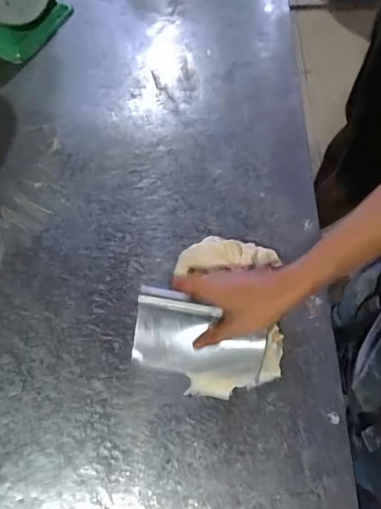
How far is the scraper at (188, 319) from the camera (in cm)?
48.6
